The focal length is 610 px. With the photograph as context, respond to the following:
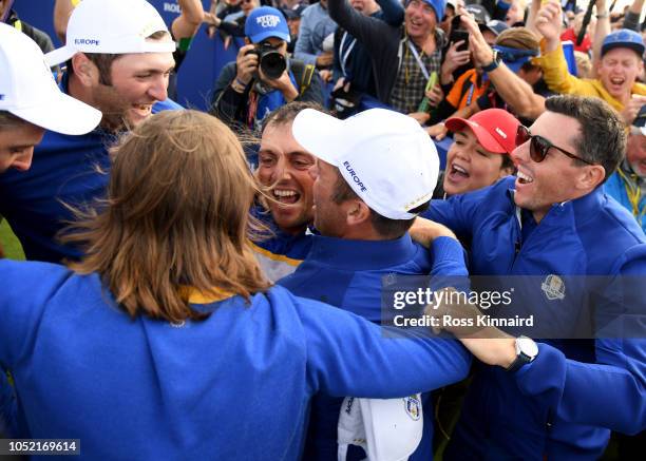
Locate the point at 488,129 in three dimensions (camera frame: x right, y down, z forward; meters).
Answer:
(0.82, -0.50, 3.03)

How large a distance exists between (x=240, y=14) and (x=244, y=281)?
7.20m

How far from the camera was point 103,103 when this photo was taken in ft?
8.50

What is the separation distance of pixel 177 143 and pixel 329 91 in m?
5.87

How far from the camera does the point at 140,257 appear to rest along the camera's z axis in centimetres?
128

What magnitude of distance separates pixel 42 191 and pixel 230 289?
4.55ft

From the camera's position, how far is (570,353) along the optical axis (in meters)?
1.99

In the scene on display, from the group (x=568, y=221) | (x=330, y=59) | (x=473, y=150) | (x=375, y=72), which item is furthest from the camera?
(x=330, y=59)

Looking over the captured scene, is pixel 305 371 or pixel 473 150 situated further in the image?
pixel 473 150

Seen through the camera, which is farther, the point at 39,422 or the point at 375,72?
the point at 375,72

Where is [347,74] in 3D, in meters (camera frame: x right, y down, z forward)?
(0.23, -1.43, 5.62)

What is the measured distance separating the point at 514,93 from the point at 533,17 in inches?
81.8

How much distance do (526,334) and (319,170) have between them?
2.90 feet

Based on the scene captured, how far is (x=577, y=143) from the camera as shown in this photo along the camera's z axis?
2238 mm

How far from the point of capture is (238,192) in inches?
52.2

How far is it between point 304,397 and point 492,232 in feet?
3.83

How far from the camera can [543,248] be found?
207 centimetres

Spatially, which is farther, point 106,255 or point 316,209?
point 316,209

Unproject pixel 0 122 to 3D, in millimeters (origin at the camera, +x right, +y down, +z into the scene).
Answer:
(-910, -304, 1731)

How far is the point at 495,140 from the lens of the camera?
2996 millimetres

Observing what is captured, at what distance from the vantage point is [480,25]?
18.7 feet

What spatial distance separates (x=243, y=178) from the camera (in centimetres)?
134

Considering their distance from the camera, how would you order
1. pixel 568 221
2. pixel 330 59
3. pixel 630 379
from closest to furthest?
pixel 630 379, pixel 568 221, pixel 330 59
